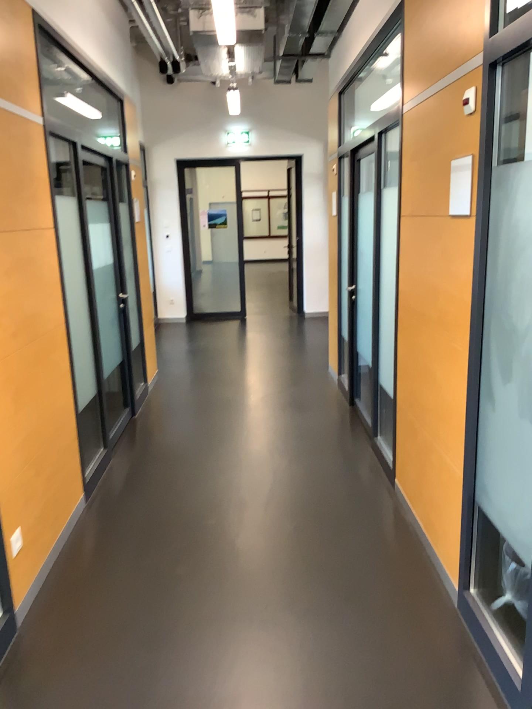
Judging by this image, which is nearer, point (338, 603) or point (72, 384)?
point (338, 603)

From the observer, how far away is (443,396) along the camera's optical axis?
2.47 meters

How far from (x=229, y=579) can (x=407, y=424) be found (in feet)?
3.89

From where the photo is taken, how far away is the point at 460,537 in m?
2.38

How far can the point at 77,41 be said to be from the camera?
3684mm

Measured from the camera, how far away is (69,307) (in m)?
3.26

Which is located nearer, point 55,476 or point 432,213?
point 432,213

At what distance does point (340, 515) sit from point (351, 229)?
246cm

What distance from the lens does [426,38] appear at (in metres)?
2.55

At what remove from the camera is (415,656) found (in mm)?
2178

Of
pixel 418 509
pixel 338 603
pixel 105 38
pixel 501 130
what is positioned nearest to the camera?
pixel 501 130

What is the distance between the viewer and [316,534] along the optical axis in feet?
9.88

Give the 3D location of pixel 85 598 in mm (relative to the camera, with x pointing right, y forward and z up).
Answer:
(-778, 2568, -1093)

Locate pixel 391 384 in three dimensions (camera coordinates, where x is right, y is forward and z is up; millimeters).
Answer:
(734, 3445, -223)

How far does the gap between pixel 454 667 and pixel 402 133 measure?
2369mm

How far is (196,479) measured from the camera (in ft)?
12.1

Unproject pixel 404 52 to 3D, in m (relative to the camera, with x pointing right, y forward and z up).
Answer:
(0.69, 2.90, 1.44)

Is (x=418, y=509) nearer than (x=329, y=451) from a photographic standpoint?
Yes

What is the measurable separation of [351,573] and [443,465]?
26.0 inches

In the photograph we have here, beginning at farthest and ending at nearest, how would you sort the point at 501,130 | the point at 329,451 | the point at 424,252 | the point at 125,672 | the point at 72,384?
1. the point at 329,451
2. the point at 72,384
3. the point at 424,252
4. the point at 125,672
5. the point at 501,130

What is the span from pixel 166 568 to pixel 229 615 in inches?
18.6

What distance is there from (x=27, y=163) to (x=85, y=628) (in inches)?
77.6

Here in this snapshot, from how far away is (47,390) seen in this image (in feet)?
9.25
